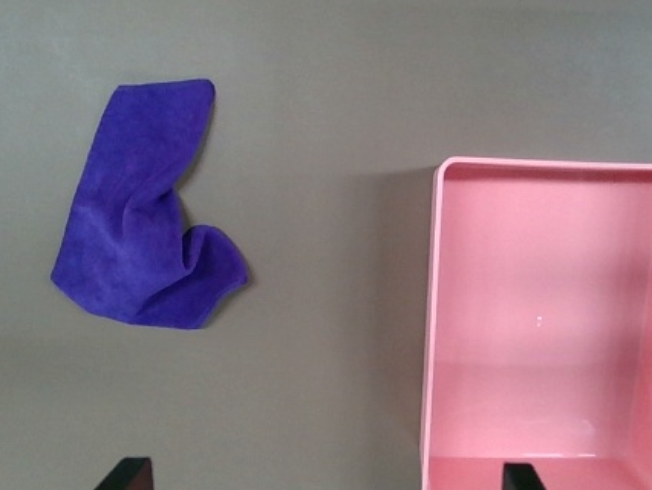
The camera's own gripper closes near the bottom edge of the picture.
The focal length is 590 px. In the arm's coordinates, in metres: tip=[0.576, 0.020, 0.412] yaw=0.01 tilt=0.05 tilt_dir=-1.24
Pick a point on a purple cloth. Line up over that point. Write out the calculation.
Purple cloth: pixel (152, 209)
Going straight down, the gripper lands at: (350, 250)
Offset right in the image ≈ -0.184 m
Offset up in the image ≈ 0.044 m
Image right, in the arm's axes = (cos(yaw), sin(yaw)) = (cos(0.01), sin(0.01)) = (1.000, 0.010)
Image up, in the arm's axes = (-sin(yaw), cos(yaw)) = (-0.010, 1.000)
Move = offset right × image right + offset up × image up = -0.184 × (1.000, 0.010) + 0.044 × (-0.010, 1.000) = (-0.184, 0.042) m
New position = tip + move = (0.576, 0.020) + (-0.184, 0.042) = (0.392, 0.062) m
Distance to move = √((-0.184)² + 0.042²) = 0.189 m
Lined up already (within 0.02 m)? 0.189 ≥ 0.02, so no
